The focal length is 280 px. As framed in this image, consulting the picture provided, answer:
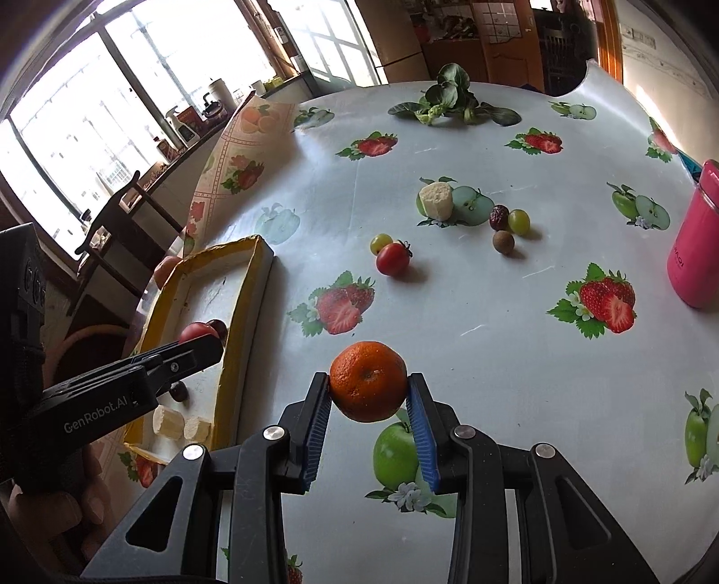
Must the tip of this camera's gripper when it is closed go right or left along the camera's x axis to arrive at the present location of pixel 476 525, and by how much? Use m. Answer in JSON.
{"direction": "right", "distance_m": 0.023}

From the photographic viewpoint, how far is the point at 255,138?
17.95 inches

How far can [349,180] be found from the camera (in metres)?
0.354

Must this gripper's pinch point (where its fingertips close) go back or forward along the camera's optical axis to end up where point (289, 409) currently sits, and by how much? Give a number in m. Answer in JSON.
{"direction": "back", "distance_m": 0.032}

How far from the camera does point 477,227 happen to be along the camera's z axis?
26.7cm

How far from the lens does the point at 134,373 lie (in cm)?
8.0

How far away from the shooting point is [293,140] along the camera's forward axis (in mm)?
443

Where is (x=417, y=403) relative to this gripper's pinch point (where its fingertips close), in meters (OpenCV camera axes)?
(0.018, -0.001, -0.030)

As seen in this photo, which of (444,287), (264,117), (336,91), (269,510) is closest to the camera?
(269,510)

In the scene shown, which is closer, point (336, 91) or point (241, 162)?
point (241, 162)

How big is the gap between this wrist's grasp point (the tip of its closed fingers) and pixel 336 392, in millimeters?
22

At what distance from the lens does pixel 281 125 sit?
1.519 ft

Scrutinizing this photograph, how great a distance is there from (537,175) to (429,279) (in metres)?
0.205

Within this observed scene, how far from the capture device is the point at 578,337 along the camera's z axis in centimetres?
16.8

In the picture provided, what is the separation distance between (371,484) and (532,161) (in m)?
0.399

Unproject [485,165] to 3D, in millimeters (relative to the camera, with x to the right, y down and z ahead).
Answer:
(154, -186, 298)

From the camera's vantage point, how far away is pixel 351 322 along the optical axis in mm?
258

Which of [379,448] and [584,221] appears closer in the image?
[379,448]

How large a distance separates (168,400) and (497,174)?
1.691 feet

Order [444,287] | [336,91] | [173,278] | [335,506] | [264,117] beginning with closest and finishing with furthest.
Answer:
[335,506] → [444,287] → [173,278] → [264,117] → [336,91]

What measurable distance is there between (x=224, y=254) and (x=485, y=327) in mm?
353

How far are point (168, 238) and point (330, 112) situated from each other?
1.055 m

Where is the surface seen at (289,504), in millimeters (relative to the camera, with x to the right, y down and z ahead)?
(-62, 157, 176)

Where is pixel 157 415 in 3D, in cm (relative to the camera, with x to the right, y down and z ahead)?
(-24.8, 12.6, 24.0)

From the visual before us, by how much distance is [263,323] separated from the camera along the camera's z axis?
297 millimetres

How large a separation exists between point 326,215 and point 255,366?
0.210 m

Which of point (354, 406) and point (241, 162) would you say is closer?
point (354, 406)
